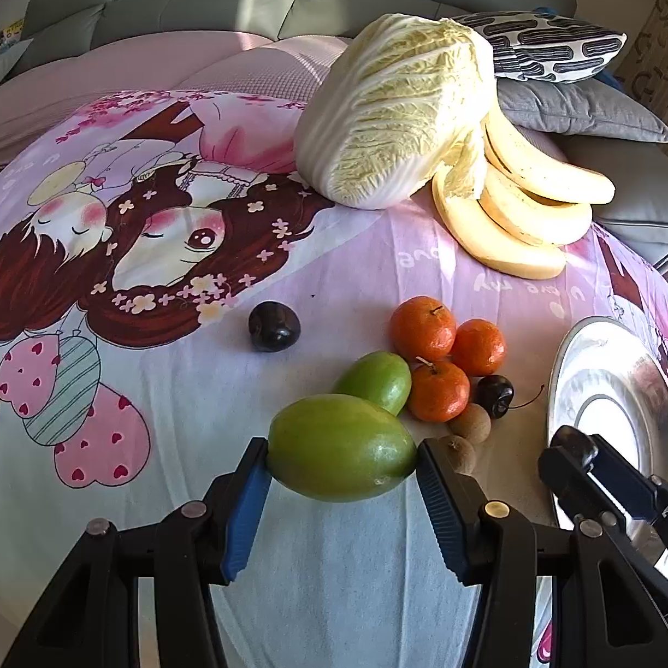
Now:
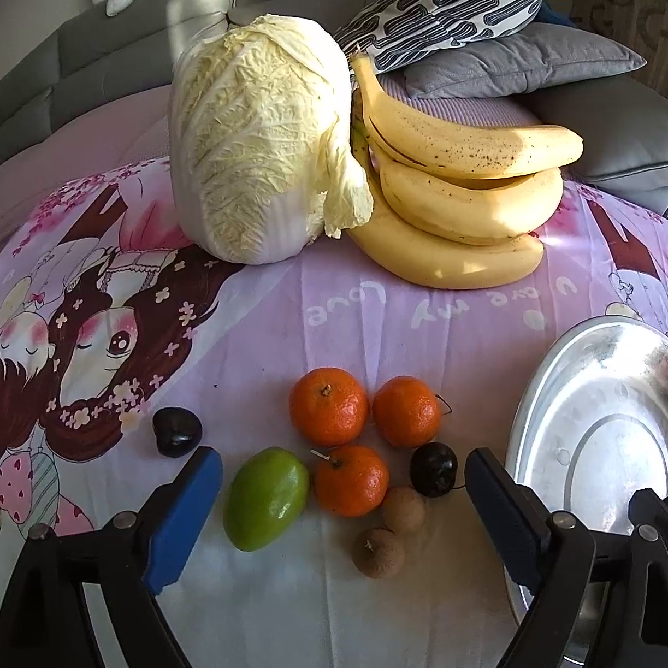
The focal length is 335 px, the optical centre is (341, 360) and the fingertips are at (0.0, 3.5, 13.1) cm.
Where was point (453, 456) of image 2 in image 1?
[511, 386]
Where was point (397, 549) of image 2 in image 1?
[472, 452]
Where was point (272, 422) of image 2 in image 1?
[368, 334]
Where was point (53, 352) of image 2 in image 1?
[109, 236]
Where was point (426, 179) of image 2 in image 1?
[508, 182]
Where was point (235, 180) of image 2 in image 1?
[393, 129]
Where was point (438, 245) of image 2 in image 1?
[501, 234]
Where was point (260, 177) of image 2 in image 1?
[415, 136]
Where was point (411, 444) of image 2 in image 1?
[482, 372]
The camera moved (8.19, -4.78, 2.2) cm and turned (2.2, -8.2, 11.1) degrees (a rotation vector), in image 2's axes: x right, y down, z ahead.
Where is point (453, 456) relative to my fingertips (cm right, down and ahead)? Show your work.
Match in image 1: (511, 386)
Lens distortion: too large to triangulate
Depth ≈ 15.5 cm
Right of the camera ≈ 5.6 cm
Down from the camera ≈ 4.8 cm
From the fingertips = (right, down, depth) - fingertips = (5.6, 4.8, 15.5) - (0.0, 3.5, 13.1) = (5.6, 1.3, 2.4) cm
If I closed now, would that point be between the fingertips? no
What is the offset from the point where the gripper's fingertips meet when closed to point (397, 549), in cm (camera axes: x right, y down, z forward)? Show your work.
Match in image 1: (472, 452)
Lens distortion: large, but it mostly cancels out here
With the camera's turn undone = (472, 452) rotated by (-2.2, 8.2, -11.1) degrees = (551, 439)
Disparity in x = 551 - 397 = 154 px
Pixels from centre = 551 - 341 = 210 px
Depth = (focal length × move right - pixels from centre × move ahead) / disparity = (335 × 8.19 - 210 × 2.2) / 154 = (2743.65 - 462) / 154 = 2281.65 / 154 = 14.8 cm
Right of the camera ≈ 2.8 cm
Down from the camera ≈ 9.5 cm
From the fingertips = (right, down, depth) - fingertips = (2.8, 9.5, 14.8) - (0.0, 3.5, 13.1) = (2.8, 6.0, 1.7) cm
If I closed now, would that point be between the fingertips? no
